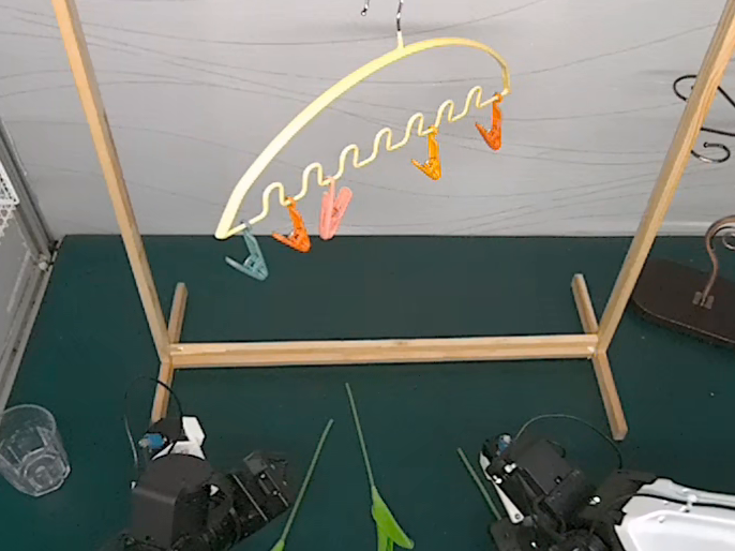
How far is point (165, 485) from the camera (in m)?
0.667
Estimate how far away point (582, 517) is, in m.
0.668
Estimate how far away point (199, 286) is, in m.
1.165
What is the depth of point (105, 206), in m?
0.841
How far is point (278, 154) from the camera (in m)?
0.679
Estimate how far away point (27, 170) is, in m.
1.172
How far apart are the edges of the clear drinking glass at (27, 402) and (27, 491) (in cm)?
11.0
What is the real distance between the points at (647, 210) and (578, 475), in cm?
33.5
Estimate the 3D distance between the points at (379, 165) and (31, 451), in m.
0.576
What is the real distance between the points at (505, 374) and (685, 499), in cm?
48.1
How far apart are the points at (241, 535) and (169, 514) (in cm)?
15.2
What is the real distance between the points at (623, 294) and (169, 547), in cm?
62.0
